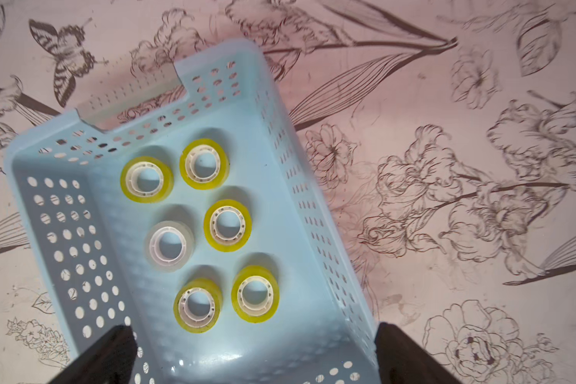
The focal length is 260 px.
Is the storage box at (294, 246) less than 0.07 m from the gripper's fingertips?
A. Yes
B. No
B. No
